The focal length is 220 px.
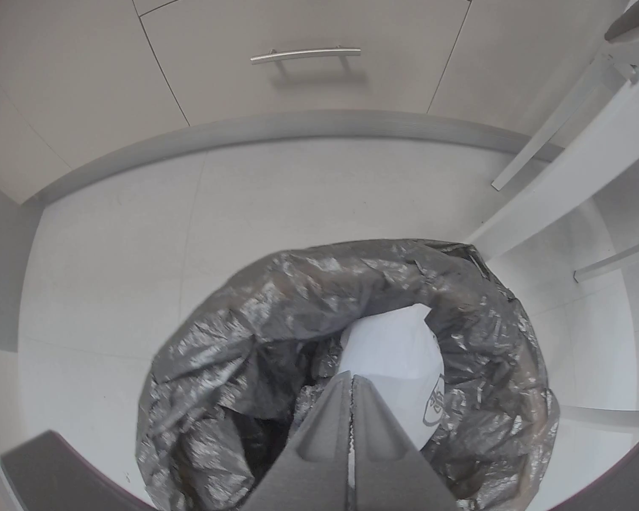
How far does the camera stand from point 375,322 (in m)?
0.100

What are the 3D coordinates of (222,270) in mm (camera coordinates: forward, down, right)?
(374, 26, -172)

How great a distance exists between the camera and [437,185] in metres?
0.426

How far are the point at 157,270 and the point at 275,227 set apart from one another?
0.248 m

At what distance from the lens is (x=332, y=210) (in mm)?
409

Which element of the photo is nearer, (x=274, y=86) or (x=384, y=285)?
(x=384, y=285)

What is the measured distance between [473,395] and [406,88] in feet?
1.436

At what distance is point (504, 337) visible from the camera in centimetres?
9.0

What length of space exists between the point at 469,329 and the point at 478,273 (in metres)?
0.034

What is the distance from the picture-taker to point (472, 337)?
99mm

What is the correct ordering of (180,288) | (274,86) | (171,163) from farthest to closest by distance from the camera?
(171,163) > (180,288) > (274,86)

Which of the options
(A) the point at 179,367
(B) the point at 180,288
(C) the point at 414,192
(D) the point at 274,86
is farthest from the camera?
(C) the point at 414,192

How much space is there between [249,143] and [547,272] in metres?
0.770

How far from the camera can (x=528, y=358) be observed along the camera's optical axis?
0.082 m

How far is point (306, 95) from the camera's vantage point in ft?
1.084

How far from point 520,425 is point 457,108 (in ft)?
1.617

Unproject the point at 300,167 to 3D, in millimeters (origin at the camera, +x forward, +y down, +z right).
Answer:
(450, -186, -42)

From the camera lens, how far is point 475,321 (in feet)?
0.319

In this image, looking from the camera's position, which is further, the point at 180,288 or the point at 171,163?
the point at 171,163

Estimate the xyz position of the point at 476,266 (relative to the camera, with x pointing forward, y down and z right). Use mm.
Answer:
(124, 7, 105)

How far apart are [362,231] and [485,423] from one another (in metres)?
0.337

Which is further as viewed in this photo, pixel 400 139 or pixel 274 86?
pixel 400 139

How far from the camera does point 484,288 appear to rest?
0.101 meters
